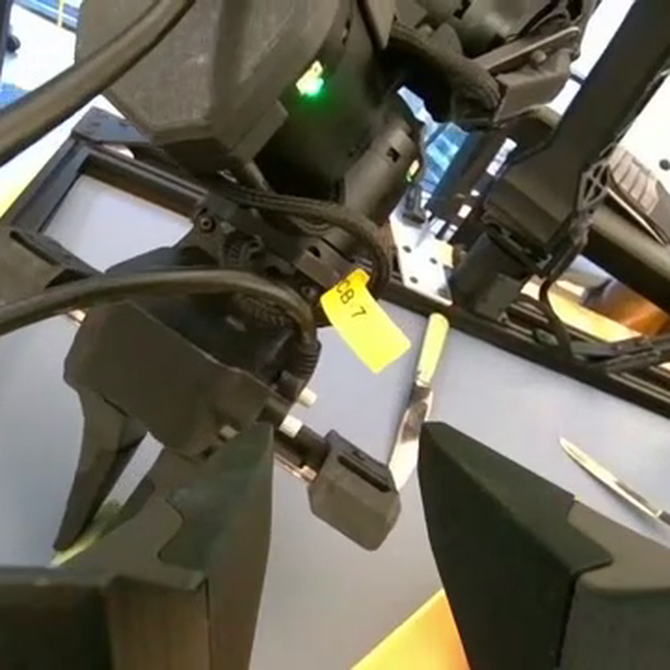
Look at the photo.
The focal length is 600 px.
Along where the gripper points, the separation between its tips and the yellow handle at pixel (x=438, y=324) is 397 millimeters.
The lateral correction needed for the yellow handle at pixel (x=438, y=324) is to the right.
